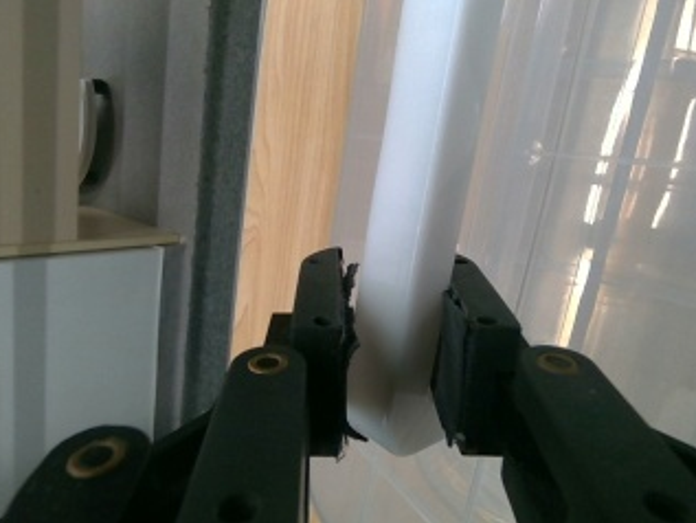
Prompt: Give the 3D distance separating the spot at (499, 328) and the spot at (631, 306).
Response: 25 cm

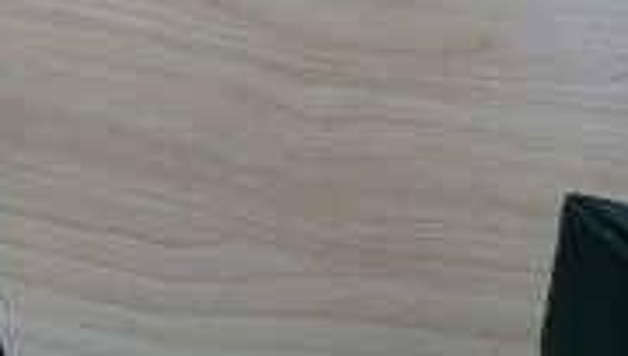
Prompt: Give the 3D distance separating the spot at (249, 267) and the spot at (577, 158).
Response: 10 cm

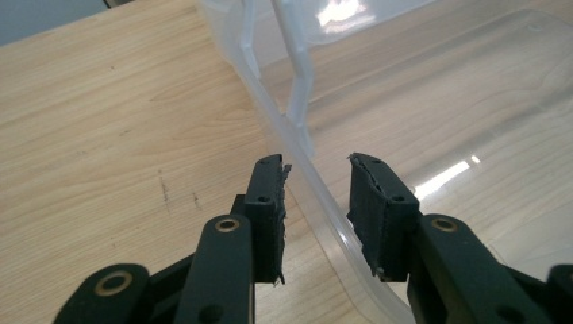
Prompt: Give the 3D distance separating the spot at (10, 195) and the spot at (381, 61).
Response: 34 cm

